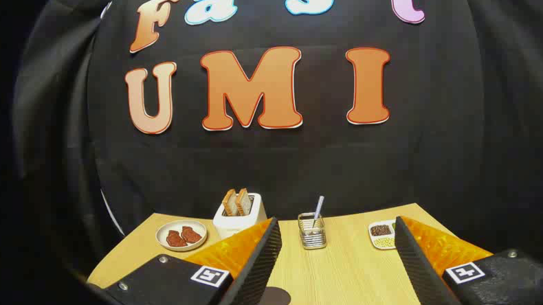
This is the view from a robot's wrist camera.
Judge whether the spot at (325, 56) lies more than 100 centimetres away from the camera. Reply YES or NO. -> NO
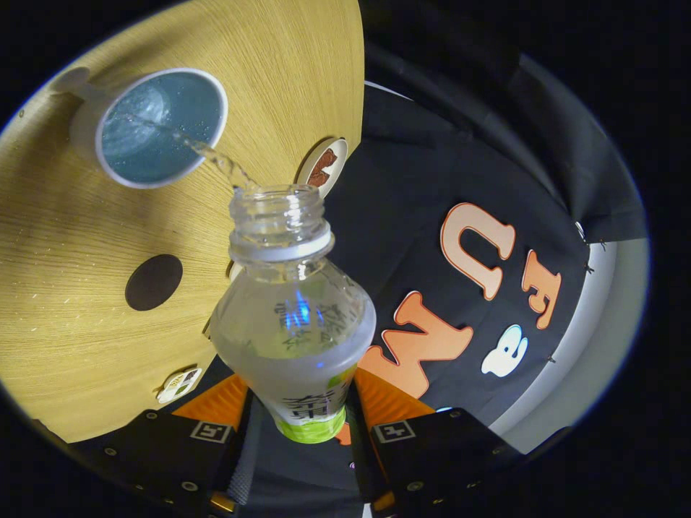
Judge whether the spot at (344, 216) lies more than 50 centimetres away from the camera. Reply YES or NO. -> YES
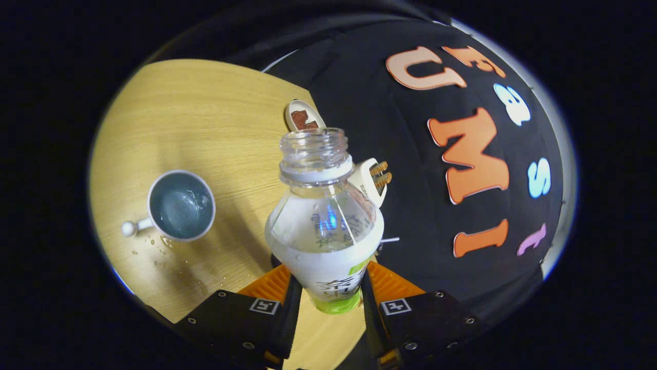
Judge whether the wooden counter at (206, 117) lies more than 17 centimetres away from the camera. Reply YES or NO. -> YES
